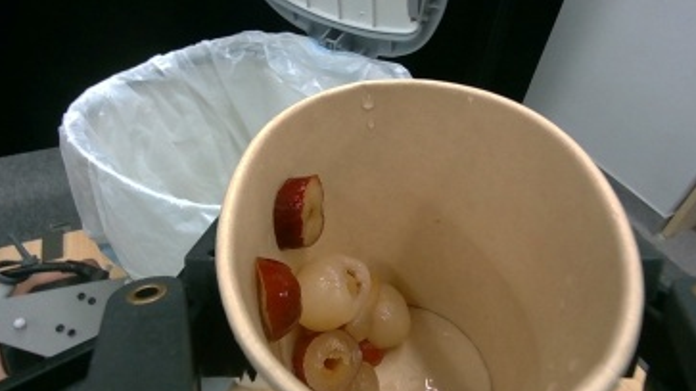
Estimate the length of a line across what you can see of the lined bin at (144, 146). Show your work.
Real span ~ 22.8 cm
Edges: (83, 222), (303, 37)
Span in the image = sqrt((303 - 83)**2 + (222 - 37)**2) = 287 px
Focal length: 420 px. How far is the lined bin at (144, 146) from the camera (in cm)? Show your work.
Distance = focal length * real span / span in the image = 420 * 22.8 / 287 = 33.4 cm
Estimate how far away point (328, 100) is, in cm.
10.0
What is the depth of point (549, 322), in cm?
9.2
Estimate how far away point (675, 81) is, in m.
1.24
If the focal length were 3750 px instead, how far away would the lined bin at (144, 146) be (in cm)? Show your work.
Distance = focal length * real span / span in the image = 3750 * 22.8 / 287 = 297.9 cm
